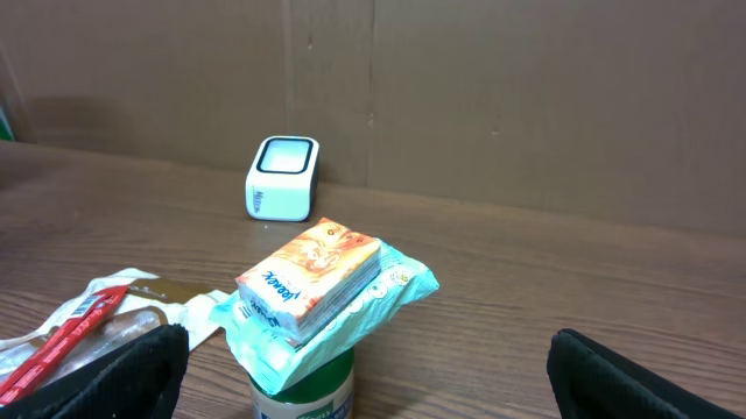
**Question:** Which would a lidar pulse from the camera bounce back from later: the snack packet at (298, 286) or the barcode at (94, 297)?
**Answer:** the barcode

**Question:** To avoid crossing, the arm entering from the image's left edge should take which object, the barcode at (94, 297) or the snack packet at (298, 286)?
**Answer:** the barcode

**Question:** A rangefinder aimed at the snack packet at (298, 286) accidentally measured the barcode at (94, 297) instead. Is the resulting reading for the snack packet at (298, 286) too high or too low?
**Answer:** too high

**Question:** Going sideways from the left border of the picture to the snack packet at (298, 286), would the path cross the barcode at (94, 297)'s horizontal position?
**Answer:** yes

